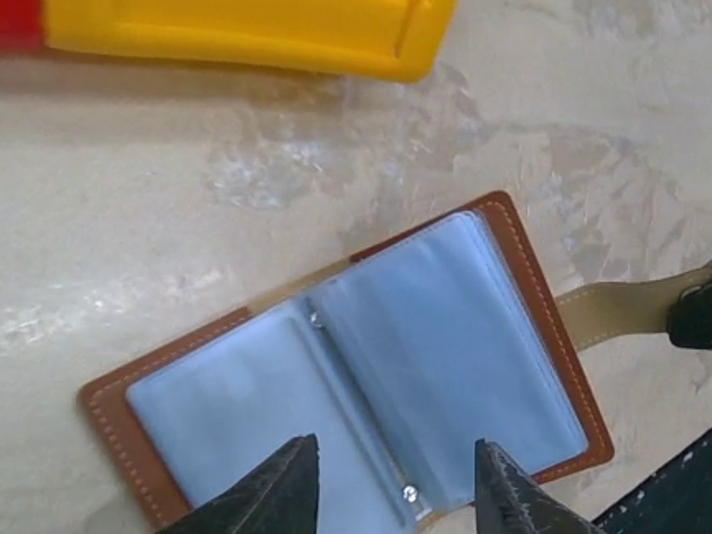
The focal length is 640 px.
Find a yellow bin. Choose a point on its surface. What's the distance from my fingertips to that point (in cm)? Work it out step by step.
Where the fingertips would meet: at (393, 454), depth: about 14.8 cm
Yellow bin: at (365, 12), depth: about 19.9 cm
Forward = object depth - fingertip depth = 19.9 - 14.8 = 5.1 cm
Right of the fingertips: about -1.2 cm
Down from the fingertips: about -12.9 cm
Distance = sqrt(forward^2 + right^2 + down^2) = sqrt(5.1^2 + (-1.2)^2 + (-12.9)^2) = 13.9 cm
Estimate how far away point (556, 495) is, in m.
0.282
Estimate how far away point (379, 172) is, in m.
0.246
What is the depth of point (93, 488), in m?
0.183
